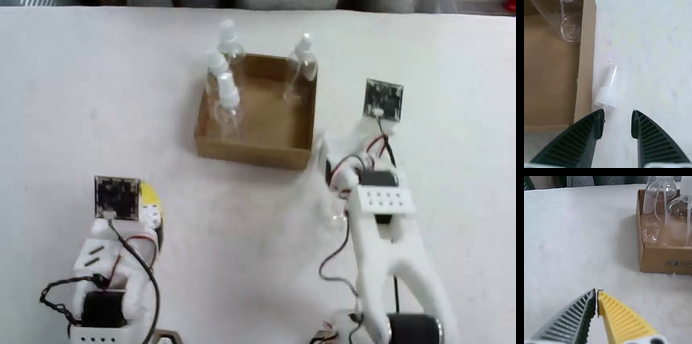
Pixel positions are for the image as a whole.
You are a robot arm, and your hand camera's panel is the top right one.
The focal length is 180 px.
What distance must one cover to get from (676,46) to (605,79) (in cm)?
8.6

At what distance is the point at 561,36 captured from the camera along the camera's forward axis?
230mm

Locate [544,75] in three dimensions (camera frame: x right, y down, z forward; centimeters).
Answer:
(-7.5, -1.0, 21.9)

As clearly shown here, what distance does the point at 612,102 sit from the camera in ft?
0.630

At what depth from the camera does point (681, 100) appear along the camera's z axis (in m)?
0.181

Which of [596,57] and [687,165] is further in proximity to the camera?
[596,57]

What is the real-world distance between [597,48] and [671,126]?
11.6 centimetres

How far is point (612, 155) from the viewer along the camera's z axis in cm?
17.9

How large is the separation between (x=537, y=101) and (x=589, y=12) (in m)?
0.113

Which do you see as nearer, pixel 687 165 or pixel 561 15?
pixel 687 165

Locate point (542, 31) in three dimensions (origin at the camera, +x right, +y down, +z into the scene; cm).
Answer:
(-8.2, -6.6, 23.5)

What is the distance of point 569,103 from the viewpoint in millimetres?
203

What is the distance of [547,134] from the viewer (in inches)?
7.90

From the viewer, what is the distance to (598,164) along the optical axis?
0.589 ft

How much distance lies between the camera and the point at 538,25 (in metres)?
0.238
